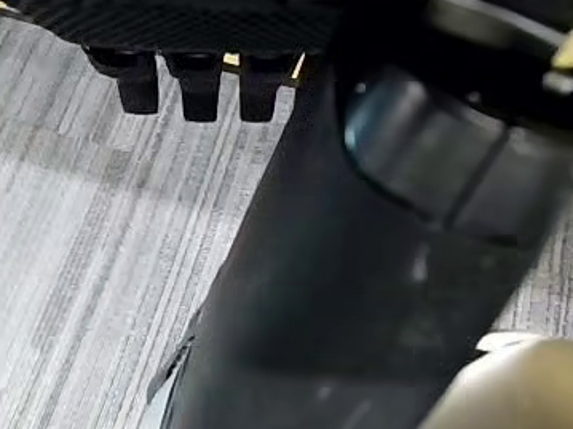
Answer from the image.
So how far is the spot at (x=490, y=413) from the spot at (x=562, y=391)? Use m. Round it. -> 0.02 m
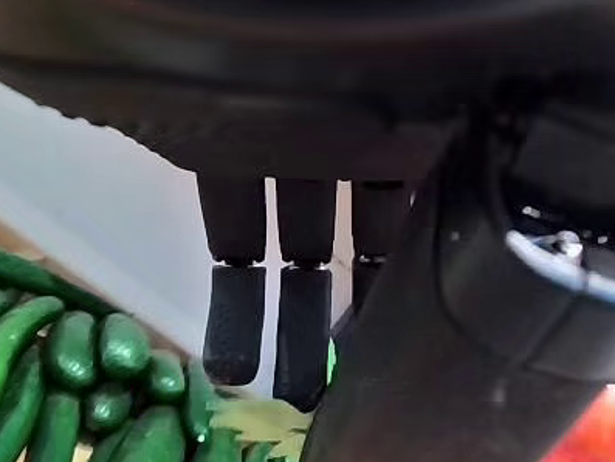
So how far is the spot at (x=595, y=391) from the spot at (x=395, y=82)? Use m. Round it. -> 0.05 m
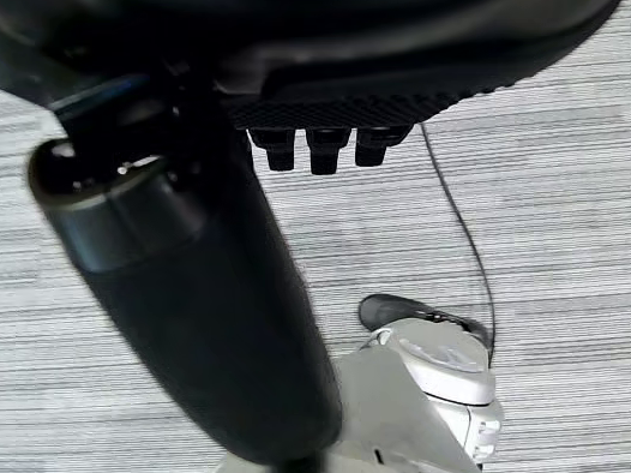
So how far is the spot at (x=55, y=312) from the spot at (x=278, y=262)? Use m. Round it. -> 0.75 m
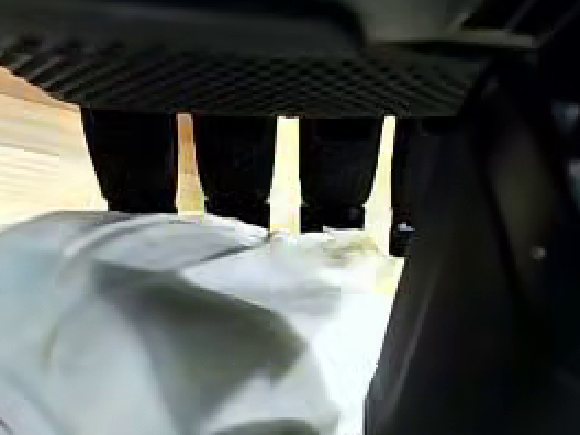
So how far is the spot at (x=238, y=258) from the spot at (x=47, y=53)? Use m. Round it. -> 0.04 m
